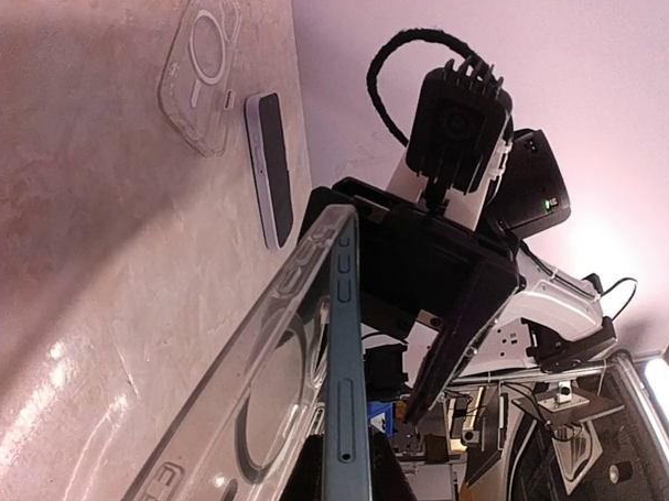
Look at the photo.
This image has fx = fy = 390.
The distance from the surface at [345, 329] to the surface at [456, 194] is 114 mm.
The straight-line distance between the surface at [381, 399] and the surface at [567, 381] is 611 mm.
When the surface at [345, 329] and the surface at [460, 427] are compared by camera distance, the farther is the surface at [460, 427].
How much farther the surface at [567, 381] is than the surface at [381, 399] from the camera: 277 mm.
